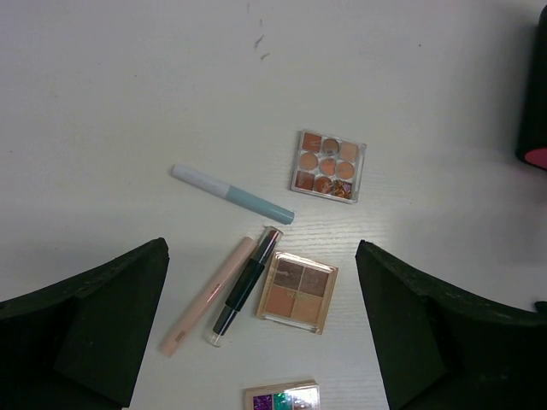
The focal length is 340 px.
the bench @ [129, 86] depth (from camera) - 32 cm
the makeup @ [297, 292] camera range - 33 cm
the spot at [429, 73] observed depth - 39 cm
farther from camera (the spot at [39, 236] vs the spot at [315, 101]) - The spot at [315, 101]
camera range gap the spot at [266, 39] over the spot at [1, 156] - 6 cm
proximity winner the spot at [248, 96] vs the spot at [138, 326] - The spot at [138, 326]
